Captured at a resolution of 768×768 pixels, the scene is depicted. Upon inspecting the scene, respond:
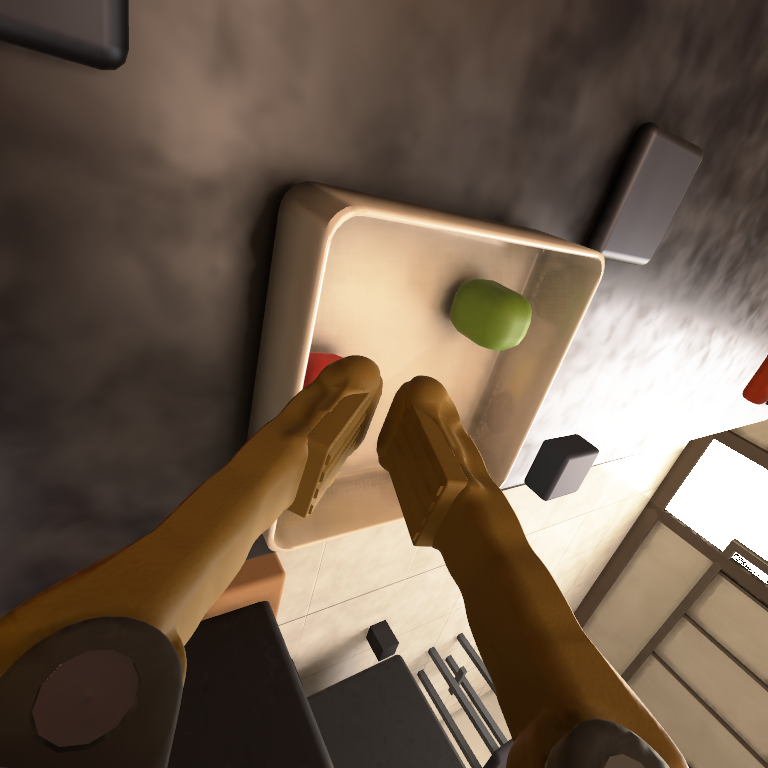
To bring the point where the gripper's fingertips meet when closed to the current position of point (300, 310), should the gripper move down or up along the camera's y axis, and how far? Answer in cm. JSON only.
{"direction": "up", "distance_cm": 3.8}

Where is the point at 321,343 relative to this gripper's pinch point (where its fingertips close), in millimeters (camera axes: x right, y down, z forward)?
(-34, -29, 118)

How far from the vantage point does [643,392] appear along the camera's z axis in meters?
0.53

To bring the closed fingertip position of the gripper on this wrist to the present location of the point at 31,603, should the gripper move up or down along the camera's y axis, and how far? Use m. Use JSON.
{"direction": "down", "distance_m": 0.020}

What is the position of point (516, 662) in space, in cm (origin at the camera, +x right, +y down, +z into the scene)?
(2.2, 4.7, 7.7)

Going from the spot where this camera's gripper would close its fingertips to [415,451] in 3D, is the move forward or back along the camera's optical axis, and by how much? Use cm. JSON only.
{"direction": "back", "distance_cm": 2.2}

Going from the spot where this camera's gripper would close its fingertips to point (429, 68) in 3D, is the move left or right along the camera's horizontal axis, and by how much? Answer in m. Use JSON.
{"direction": "right", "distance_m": 0.023}

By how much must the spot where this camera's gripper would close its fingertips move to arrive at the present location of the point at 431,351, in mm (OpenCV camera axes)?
(33, -28, 167)

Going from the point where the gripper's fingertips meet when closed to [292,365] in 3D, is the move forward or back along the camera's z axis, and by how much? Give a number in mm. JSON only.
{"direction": "forward", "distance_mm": 67}

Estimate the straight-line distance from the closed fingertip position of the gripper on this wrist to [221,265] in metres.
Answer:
0.12

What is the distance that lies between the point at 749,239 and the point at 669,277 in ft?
0.43

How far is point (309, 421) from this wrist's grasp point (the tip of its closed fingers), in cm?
3.8

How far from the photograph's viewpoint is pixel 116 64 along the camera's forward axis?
148mm

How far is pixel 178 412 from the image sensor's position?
0.24 metres

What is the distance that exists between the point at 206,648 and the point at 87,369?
107.5 centimetres

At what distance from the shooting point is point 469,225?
0.21 metres

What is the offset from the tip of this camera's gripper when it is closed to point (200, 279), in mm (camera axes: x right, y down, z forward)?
(-84, -55, 75)

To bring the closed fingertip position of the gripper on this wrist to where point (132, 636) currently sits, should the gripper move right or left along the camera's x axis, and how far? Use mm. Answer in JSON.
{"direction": "left", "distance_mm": 28}

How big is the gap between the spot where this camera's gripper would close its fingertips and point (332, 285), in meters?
0.12

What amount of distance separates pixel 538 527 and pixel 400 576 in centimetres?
110.5
